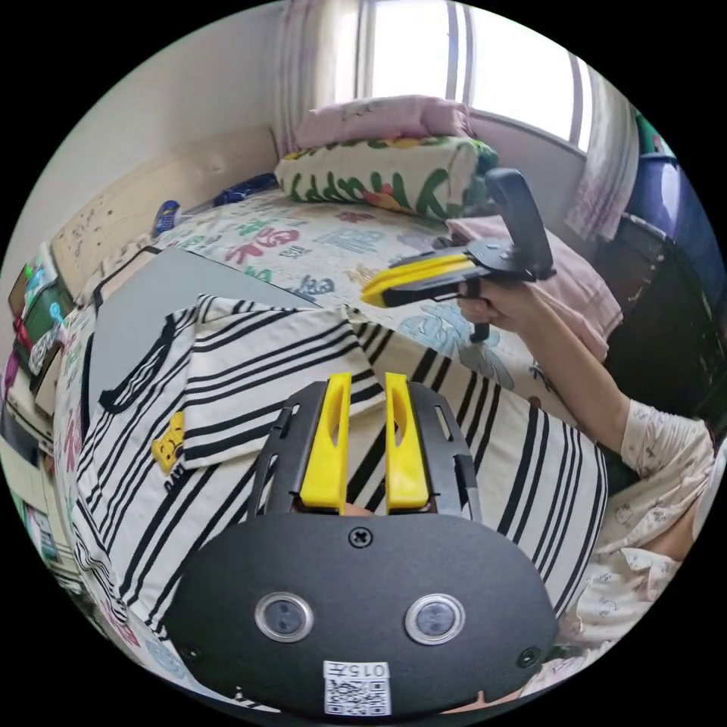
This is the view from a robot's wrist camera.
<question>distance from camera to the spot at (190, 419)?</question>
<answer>Depth: 23.4cm.</answer>
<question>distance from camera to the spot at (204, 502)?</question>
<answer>Depth: 18.1cm.</answer>
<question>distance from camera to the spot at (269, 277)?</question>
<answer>Depth: 44.0cm.</answer>
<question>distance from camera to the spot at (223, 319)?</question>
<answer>Depth: 32.5cm.</answer>
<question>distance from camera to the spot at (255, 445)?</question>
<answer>Depth: 22.5cm.</answer>
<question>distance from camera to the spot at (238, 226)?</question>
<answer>Depth: 73.6cm.</answer>
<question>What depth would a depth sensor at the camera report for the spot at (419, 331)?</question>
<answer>Maybe 34.7cm.</answer>
